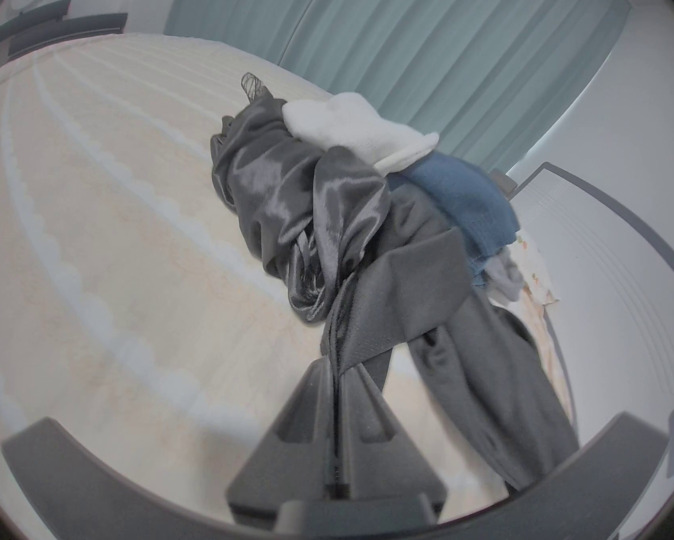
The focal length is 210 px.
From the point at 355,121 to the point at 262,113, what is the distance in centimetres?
8.9

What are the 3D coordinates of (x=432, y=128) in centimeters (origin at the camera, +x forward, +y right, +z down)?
(108.1, 61.7, -89.4)

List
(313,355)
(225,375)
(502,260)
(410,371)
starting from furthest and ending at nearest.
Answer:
(502,260) → (410,371) → (313,355) → (225,375)

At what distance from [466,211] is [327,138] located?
175mm

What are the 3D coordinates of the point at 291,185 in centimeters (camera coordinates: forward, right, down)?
(12.4, -2.9, -5.4)

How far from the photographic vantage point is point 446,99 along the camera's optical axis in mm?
928

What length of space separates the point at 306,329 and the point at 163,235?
10.6 cm

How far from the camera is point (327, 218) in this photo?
121 mm

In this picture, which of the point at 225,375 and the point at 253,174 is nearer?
the point at 225,375

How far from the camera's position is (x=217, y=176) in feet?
0.45

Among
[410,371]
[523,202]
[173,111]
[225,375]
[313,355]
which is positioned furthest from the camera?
[523,202]

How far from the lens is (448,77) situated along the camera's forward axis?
833 millimetres

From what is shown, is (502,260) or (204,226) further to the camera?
(502,260)

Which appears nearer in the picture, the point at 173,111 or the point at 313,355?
the point at 313,355

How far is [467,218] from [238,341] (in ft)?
0.85

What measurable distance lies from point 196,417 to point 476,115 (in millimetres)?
1627

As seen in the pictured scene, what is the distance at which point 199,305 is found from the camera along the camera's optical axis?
0.320 ft

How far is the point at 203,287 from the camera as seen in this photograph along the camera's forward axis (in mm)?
104

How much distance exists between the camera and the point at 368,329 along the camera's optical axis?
0.11m

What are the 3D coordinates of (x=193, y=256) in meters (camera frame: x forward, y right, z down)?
(0.108, -0.086, -0.007)

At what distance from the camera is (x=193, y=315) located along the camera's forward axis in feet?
0.31

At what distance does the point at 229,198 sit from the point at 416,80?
56.54 inches

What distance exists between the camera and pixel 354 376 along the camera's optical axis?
0.08m
